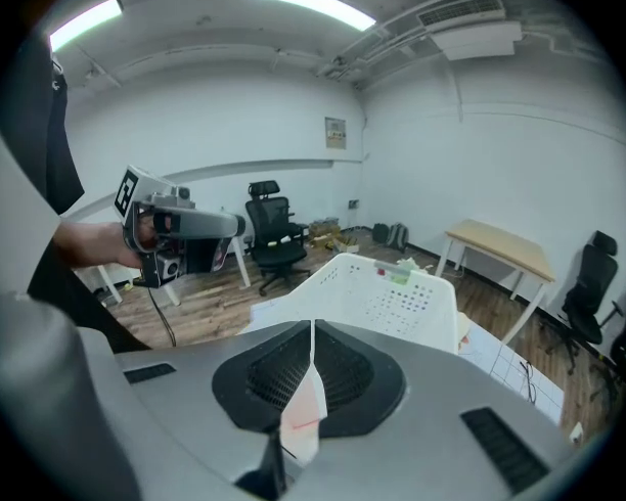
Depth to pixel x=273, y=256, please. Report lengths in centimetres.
150 cm

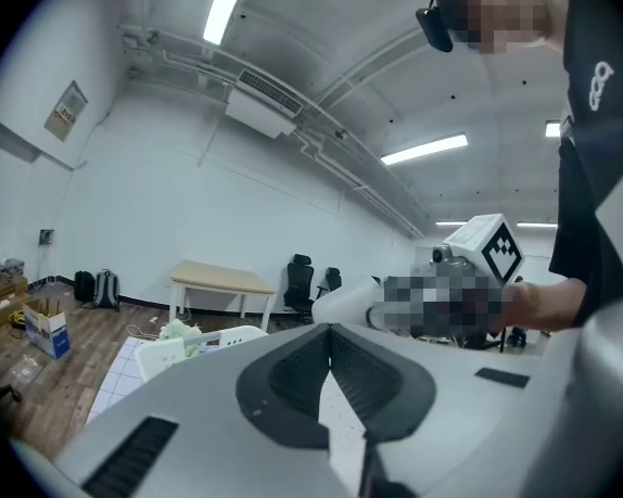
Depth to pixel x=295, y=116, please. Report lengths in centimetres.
205 cm

